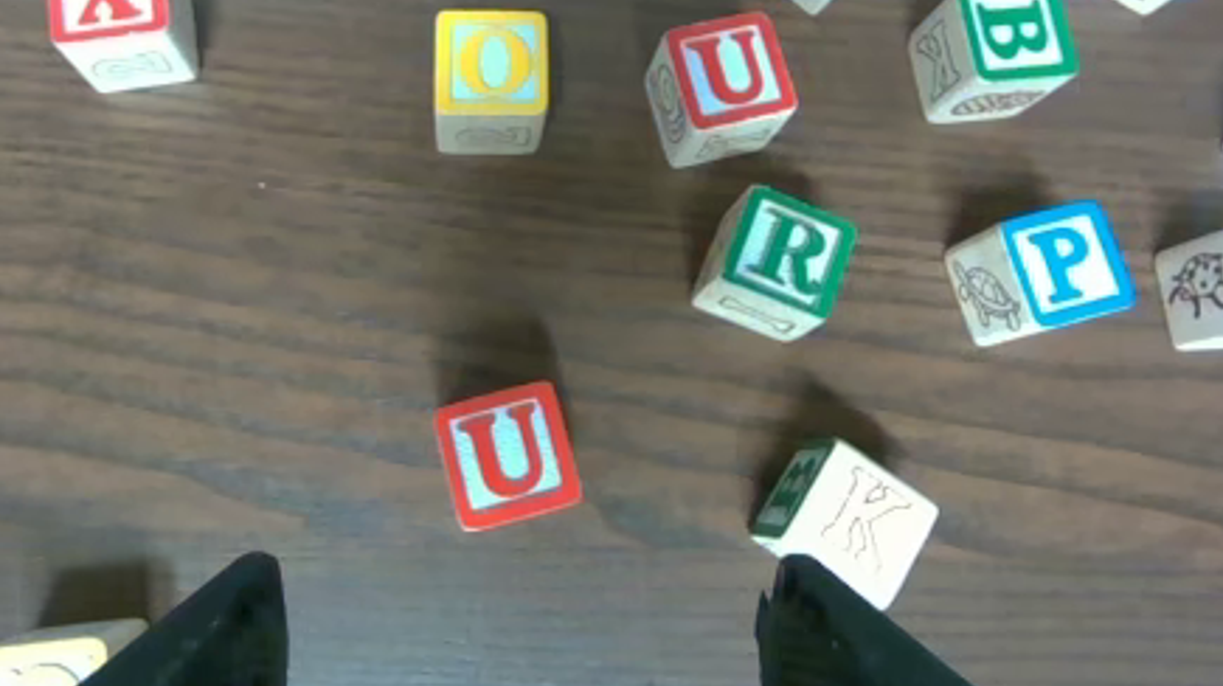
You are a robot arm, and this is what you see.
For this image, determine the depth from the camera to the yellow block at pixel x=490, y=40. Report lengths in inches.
9.4 inches
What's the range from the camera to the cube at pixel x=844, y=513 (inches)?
8.6 inches
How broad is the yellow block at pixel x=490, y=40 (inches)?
1.1 inches
